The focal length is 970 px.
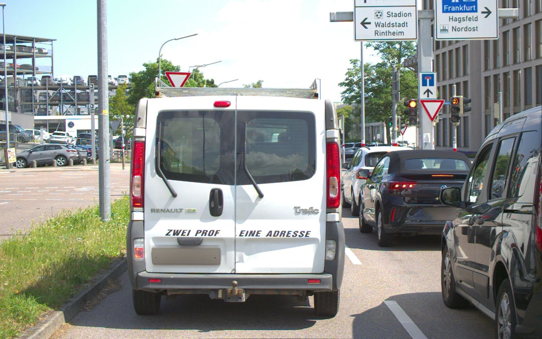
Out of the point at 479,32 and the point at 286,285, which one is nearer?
the point at 286,285

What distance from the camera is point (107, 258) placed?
11604 millimetres

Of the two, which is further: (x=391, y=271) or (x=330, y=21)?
(x=330, y=21)

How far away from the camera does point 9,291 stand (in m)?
8.44

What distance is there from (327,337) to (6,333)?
8.40ft

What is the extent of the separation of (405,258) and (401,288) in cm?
303

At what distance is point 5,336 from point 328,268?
8.64 ft

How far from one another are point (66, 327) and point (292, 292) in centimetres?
188

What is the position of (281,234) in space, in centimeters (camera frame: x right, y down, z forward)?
(10, 57, 802)

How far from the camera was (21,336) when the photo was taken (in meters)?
7.10

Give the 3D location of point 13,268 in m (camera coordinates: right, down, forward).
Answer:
(-2.76, 1.10, 10.42)

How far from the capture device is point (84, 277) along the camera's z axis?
32.7ft

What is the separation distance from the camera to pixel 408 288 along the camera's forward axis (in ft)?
34.8

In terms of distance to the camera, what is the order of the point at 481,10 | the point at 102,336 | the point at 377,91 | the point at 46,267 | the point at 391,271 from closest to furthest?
the point at 102,336, the point at 46,267, the point at 391,271, the point at 481,10, the point at 377,91

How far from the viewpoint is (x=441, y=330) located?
26.9 feet

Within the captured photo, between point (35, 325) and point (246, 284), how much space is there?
1.71 metres

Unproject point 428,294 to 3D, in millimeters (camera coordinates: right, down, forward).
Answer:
(1679, 1345, 10218)

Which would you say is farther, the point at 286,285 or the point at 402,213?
the point at 402,213

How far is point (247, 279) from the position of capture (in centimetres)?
799

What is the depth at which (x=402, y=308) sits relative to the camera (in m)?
9.29

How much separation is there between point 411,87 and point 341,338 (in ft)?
218

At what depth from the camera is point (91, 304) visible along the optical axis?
9.15 meters

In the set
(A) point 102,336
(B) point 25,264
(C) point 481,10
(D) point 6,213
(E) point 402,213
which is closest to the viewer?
(A) point 102,336
